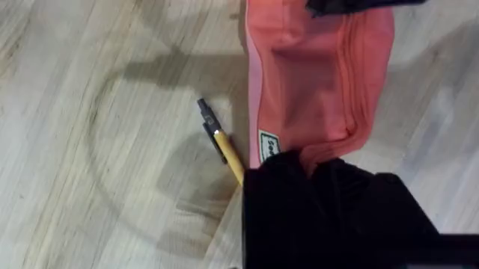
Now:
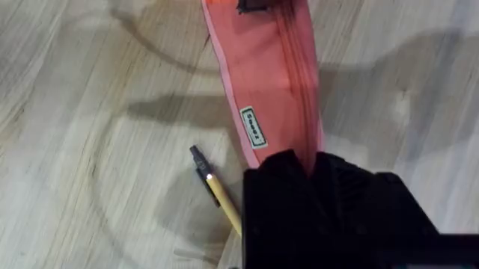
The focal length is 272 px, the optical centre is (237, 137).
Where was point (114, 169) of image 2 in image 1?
[117, 117]
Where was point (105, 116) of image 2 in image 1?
[108, 59]
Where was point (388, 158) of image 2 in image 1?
[406, 127]
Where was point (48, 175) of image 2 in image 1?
[46, 119]
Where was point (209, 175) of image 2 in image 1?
[216, 131]
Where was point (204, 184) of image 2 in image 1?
[211, 140]
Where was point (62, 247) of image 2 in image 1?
[62, 193]
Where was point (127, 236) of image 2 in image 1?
[129, 187]
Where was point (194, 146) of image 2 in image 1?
[202, 100]
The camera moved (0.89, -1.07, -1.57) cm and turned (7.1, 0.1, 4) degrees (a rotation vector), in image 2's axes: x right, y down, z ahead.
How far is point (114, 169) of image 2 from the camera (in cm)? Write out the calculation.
Match in image 1: (117, 117)
Lens distortion: small
Without the rotation = (117, 117) rotated by (-7.1, -0.1, -4) degrees = (116, 159)
Shift in y = 159 - 169 = -10 px
Pixels from centre = 159 - 137 = 22 px
Depth = (focal length * move down - pixels from centre * move ahead) / shift = (272 * (-1.07) - 22 * (-1.57)) / (-10) = (-291.04 - (-34.54)) / (-10) = -256.5 / (-10) = 25.6 cm
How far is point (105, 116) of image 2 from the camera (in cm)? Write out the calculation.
Match in image 1: (108, 59)
Lens distortion: small
Without the rotation = (108, 59) rotated by (-7.1, -0.1, -4) degrees = (107, 103)
Shift in y = 103 - 116 = -13 px
Pixels from centre = 103 - 137 = -34 px
Depth = (focal length * move down - pixels from centre * move ahead) / shift = (272 * (-1.07) - (-34) * (-1.57)) / (-13) = (-291.04 - 53.38) / (-13) = -344.42 / (-13) = 26.5 cm
